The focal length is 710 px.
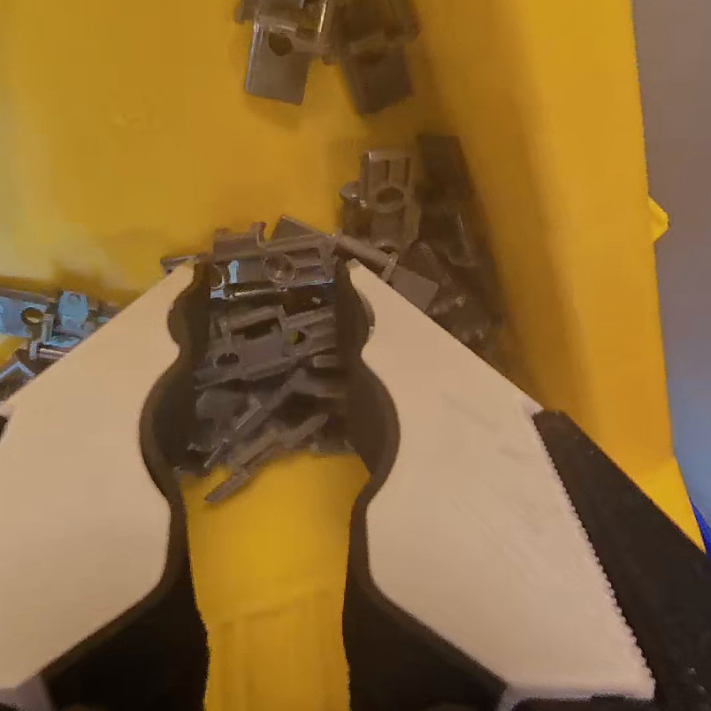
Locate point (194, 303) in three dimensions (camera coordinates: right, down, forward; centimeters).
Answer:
(-2.9, -0.9, 12.1)

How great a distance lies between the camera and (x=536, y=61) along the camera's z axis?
0.10 m

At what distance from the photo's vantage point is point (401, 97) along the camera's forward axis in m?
0.14

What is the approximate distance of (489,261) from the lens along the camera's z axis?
6.14 inches

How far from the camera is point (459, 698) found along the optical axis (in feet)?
0.23

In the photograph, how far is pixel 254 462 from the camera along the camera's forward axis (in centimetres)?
17.3

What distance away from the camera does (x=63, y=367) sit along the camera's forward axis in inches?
3.90

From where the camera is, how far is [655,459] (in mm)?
152

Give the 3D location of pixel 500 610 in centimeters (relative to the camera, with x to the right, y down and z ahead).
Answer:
(1.4, 2.5, 7.2)

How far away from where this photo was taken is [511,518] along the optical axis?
0.271ft

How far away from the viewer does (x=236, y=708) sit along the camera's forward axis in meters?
0.15
